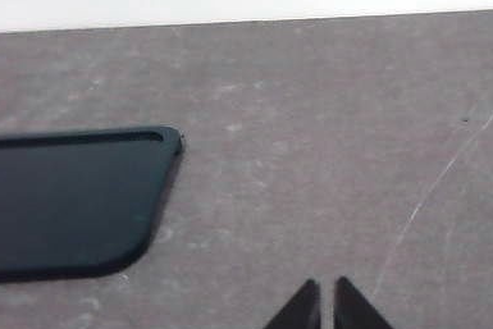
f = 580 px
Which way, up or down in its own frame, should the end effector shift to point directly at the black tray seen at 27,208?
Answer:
Down.
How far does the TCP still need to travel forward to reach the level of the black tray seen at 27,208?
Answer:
Approximately 23.2 centimetres.
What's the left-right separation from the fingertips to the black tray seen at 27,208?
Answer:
Left: 19.0 centimetres.
